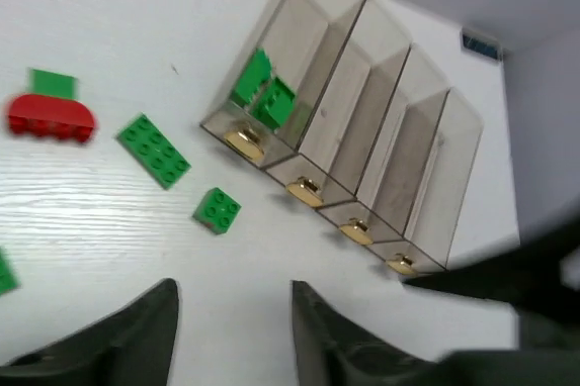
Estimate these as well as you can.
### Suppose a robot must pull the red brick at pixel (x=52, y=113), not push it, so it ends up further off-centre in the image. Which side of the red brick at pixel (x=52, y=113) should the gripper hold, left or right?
left

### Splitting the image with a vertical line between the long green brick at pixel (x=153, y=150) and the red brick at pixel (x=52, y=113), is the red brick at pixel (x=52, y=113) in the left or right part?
left

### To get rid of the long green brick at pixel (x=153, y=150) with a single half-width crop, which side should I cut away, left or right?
left

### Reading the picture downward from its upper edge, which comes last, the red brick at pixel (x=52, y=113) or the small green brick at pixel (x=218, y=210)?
the small green brick

